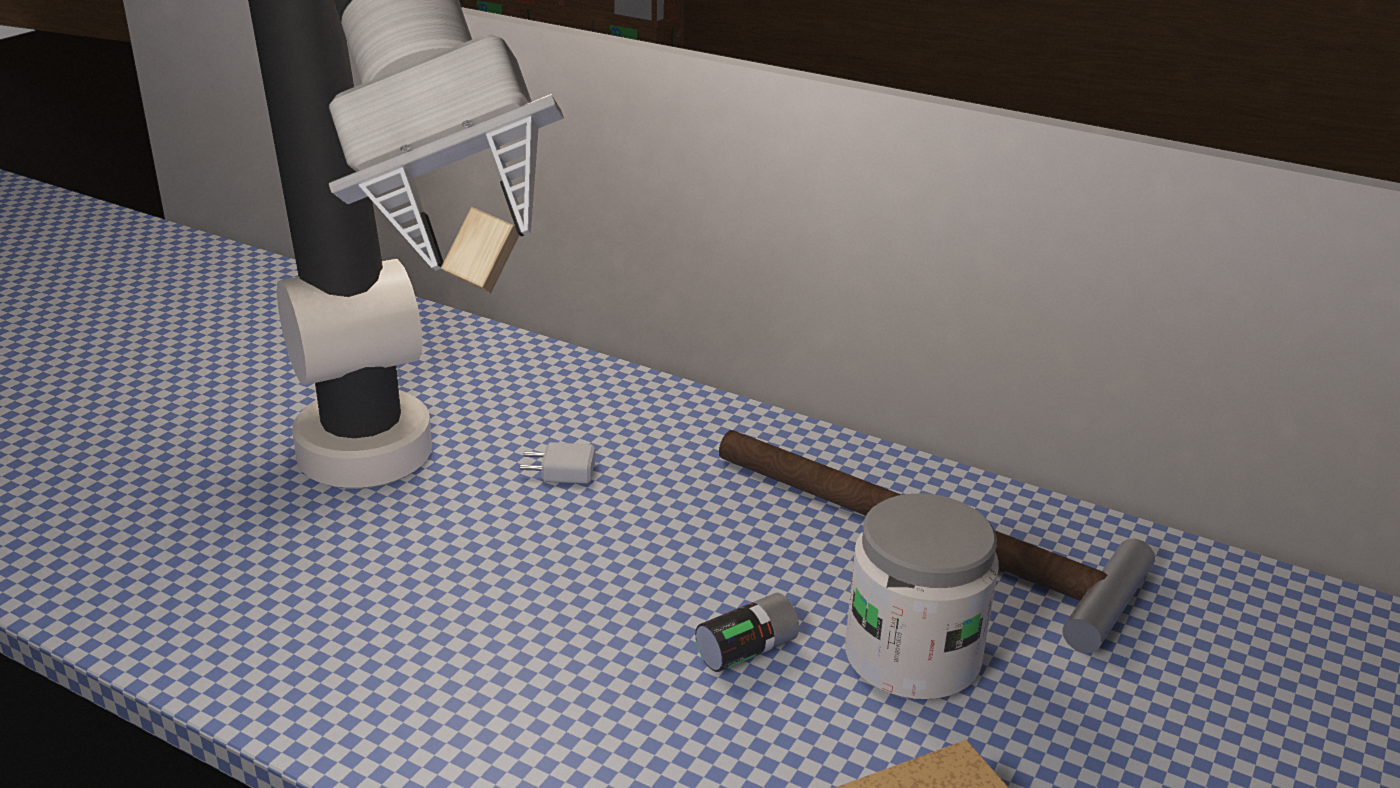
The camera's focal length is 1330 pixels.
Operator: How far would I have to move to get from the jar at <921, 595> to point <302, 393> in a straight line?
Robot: 60.7 centimetres
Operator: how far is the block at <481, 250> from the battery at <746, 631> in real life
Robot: 32.4 centimetres
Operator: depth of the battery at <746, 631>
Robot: 85.6 centimetres
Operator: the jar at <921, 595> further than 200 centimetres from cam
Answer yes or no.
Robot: no
